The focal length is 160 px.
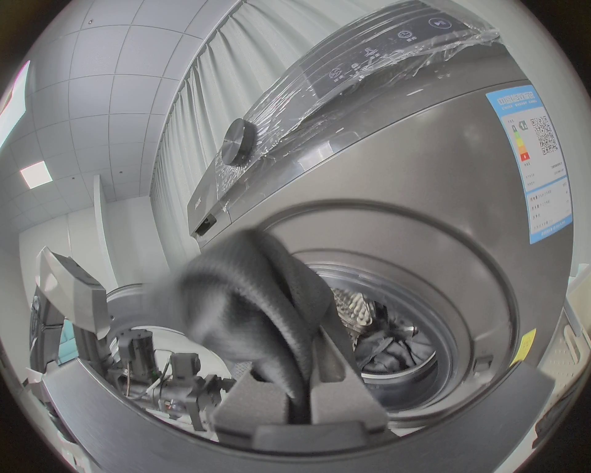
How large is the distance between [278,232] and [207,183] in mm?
182

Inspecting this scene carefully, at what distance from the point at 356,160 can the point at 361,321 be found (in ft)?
1.830

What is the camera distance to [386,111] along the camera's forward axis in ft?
0.285

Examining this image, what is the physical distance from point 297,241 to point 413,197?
0.415 feet

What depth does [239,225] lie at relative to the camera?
22.5 cm

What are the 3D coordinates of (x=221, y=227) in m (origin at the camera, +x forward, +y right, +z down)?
(0.261, -0.128, -0.015)

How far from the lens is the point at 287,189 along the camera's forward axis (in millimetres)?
157

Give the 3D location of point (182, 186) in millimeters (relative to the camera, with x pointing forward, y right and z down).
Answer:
(1544, -1288, -572)

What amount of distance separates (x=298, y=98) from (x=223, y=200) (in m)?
0.169

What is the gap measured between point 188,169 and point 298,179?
176.0 cm

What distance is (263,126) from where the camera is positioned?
0.493 ft

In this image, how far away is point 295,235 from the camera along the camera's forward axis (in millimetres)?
184

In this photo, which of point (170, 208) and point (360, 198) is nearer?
point (360, 198)

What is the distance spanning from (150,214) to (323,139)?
4.663 metres

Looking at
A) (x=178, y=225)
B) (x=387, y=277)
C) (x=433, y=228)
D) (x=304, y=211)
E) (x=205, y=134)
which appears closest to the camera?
(x=433, y=228)

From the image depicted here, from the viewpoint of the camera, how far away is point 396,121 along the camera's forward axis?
0.284 feet

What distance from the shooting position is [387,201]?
0.110 meters

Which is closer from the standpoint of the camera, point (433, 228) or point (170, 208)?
point (433, 228)

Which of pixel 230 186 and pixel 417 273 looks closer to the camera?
pixel 417 273

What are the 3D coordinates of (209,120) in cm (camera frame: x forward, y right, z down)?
(98.8, -68.0, -91.5)

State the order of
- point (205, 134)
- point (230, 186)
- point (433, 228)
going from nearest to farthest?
point (433, 228) → point (230, 186) → point (205, 134)

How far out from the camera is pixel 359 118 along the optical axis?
0.099 metres

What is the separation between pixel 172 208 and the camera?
197.5 centimetres
